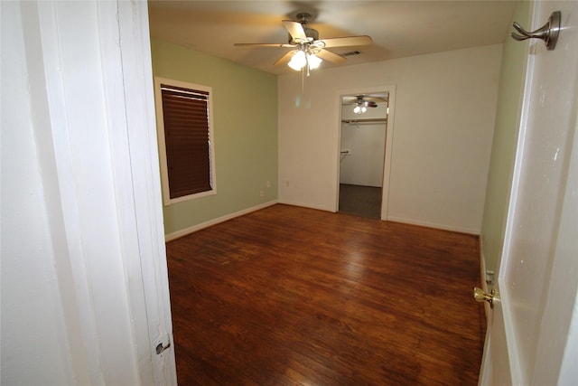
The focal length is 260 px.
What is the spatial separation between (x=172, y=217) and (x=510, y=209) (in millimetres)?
3490

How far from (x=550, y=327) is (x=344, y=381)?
1.40 metres

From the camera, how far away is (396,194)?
415cm

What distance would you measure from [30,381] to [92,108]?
1.57 feet

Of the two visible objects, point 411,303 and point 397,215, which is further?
point 397,215

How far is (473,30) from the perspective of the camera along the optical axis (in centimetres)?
280

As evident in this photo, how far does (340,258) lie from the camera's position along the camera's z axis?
9.68 ft

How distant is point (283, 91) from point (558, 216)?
5.00m

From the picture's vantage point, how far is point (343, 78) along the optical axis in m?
4.32

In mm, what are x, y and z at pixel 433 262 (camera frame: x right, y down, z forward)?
(1571, 758, 2859)

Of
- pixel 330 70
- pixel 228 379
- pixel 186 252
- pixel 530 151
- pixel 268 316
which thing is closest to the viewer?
pixel 530 151

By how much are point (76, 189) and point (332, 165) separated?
174 inches

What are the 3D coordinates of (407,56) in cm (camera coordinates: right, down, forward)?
(170, -195, 375)

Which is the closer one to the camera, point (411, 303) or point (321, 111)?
point (411, 303)

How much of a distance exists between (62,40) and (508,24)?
3.65m

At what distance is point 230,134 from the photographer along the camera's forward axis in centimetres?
416

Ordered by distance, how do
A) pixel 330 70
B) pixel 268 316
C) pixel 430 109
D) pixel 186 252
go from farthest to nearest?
pixel 330 70 → pixel 430 109 → pixel 186 252 → pixel 268 316

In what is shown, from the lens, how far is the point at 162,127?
10.6 feet

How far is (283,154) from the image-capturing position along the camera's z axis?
5.18 m

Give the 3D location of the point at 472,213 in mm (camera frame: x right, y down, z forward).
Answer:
(2540, 287, 3623)

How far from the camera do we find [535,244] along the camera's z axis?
520mm

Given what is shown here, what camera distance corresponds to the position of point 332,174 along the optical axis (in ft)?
15.5

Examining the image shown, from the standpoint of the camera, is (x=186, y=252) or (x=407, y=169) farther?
(x=407, y=169)
